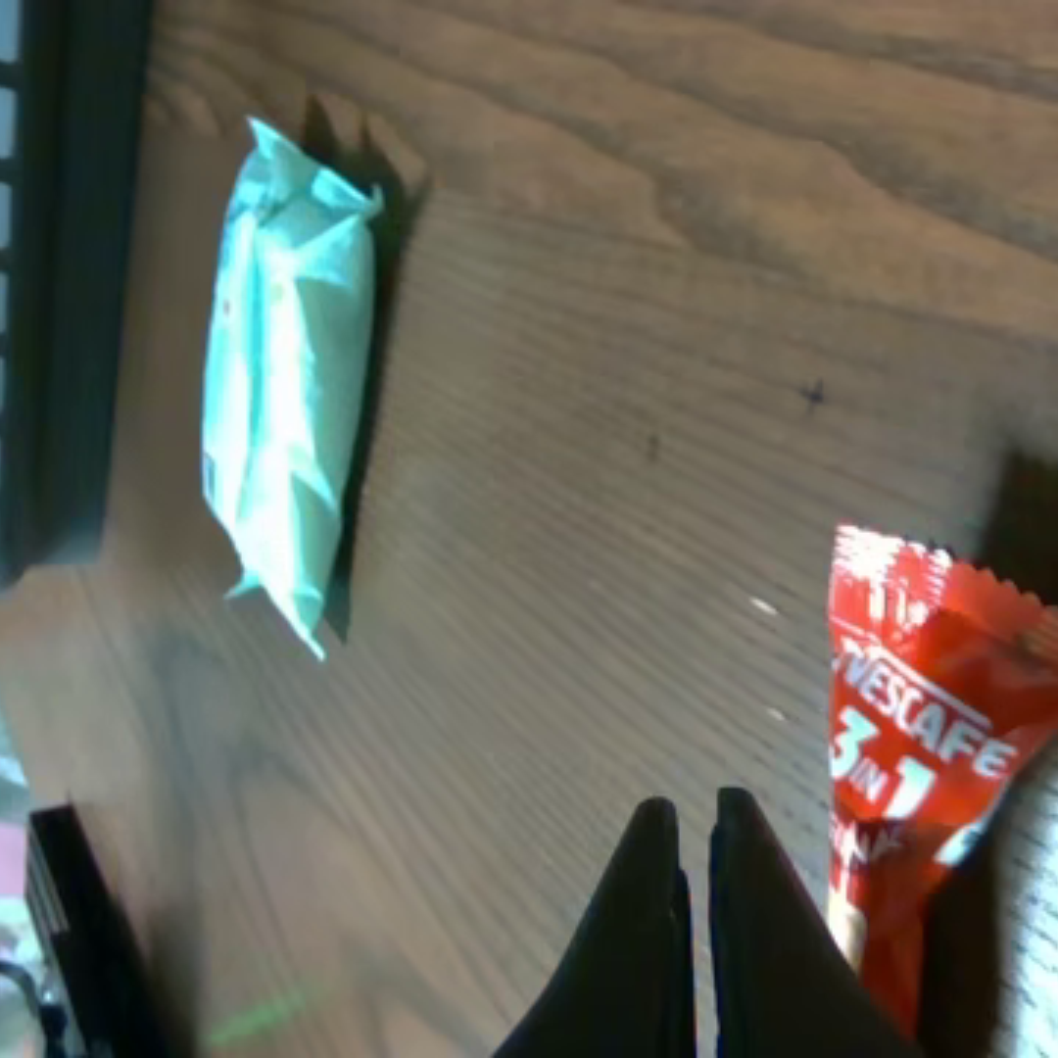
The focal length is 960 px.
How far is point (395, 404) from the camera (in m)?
0.248
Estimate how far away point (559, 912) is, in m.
0.203
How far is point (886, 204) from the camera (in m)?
0.139
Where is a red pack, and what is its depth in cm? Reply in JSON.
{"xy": [965, 662], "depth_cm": 11.1}
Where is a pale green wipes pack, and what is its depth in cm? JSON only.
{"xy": [292, 304], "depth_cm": 23.1}
